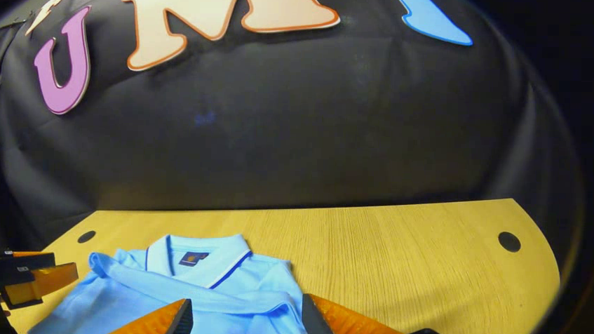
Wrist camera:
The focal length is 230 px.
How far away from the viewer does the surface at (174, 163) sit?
39 cm
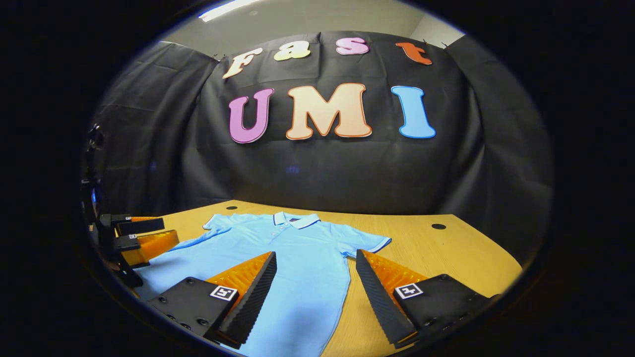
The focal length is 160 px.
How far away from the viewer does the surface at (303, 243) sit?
38 cm
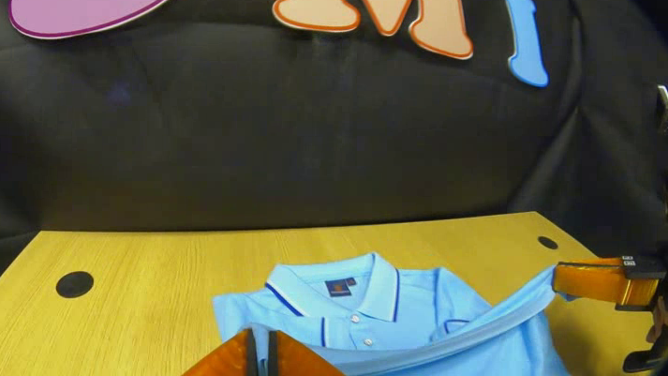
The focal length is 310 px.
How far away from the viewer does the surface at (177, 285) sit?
29 cm
